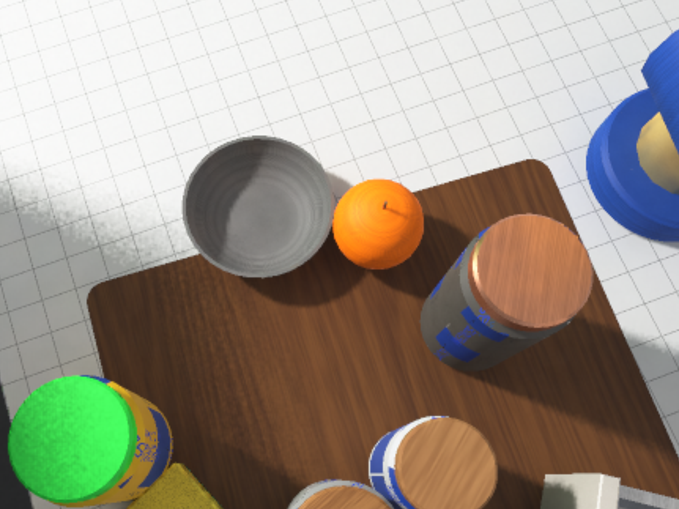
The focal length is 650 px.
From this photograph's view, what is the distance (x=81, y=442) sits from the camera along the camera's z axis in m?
0.361

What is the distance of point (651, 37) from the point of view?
2.101ft

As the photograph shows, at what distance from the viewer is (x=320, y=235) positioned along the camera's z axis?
0.525 m

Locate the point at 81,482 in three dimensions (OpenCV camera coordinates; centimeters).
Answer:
(-15.0, 13.3, 35.4)

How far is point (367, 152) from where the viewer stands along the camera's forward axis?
581 millimetres

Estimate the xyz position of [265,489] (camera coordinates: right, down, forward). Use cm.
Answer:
(-5.7, 18.0, 47.9)

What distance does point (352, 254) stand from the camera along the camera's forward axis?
0.506 metres

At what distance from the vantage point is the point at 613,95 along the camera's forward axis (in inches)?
24.30

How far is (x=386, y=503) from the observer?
1.280ft

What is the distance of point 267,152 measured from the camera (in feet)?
1.806

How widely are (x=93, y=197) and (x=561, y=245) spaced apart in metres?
0.377

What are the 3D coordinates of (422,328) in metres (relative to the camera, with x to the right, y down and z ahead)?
(0.065, 0.060, 0.517)

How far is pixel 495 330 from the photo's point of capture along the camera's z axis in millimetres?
400
